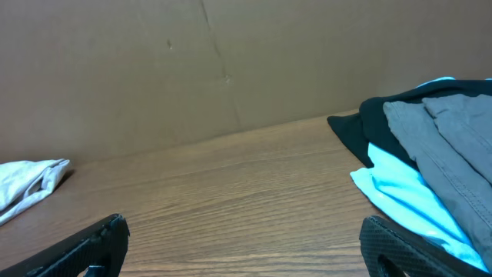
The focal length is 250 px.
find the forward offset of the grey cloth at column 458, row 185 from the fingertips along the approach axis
Approx. 15.5 cm.
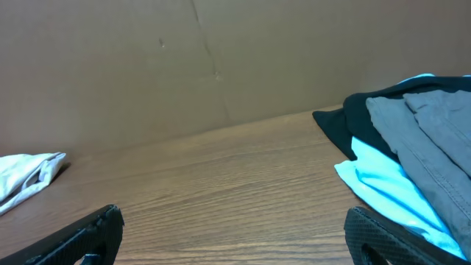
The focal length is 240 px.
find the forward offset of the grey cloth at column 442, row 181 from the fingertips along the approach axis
Approx. 14.8 cm.
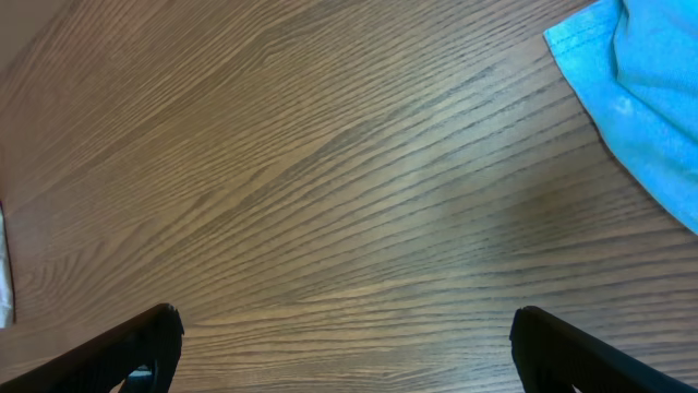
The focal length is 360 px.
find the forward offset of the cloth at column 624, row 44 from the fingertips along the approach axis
Approx. 12.9 cm.
